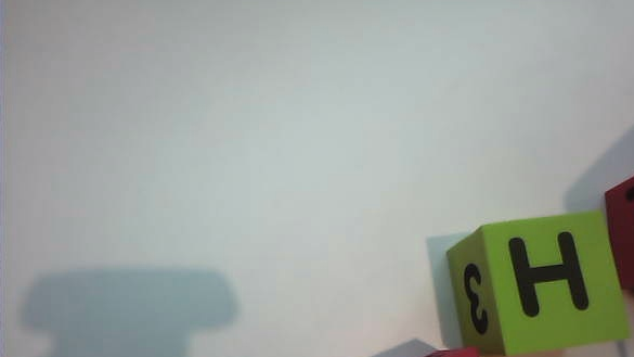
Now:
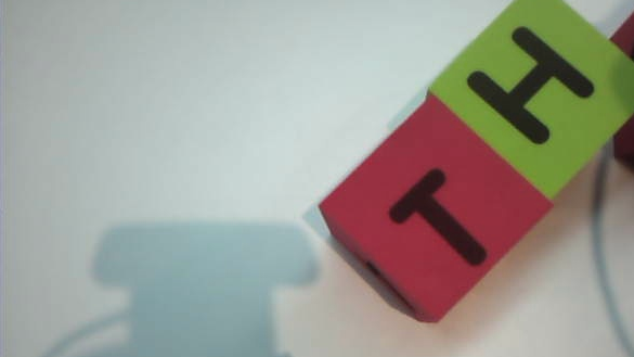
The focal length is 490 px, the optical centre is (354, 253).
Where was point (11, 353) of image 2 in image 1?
out of view
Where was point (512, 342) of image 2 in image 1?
out of view
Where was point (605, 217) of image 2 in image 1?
hidden
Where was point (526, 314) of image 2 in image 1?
out of view
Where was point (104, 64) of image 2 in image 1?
[94, 141]
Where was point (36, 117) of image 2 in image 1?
[26, 184]
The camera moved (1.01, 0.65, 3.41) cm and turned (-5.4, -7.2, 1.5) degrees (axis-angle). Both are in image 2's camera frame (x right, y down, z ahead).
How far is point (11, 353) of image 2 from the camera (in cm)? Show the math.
Match in image 1: out of view, so can't triangulate
Depth by eye ≈ 19.3 cm
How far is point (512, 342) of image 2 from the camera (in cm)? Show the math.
Match in image 1: out of view, so can't triangulate
Depth by eye ≈ 18.8 cm
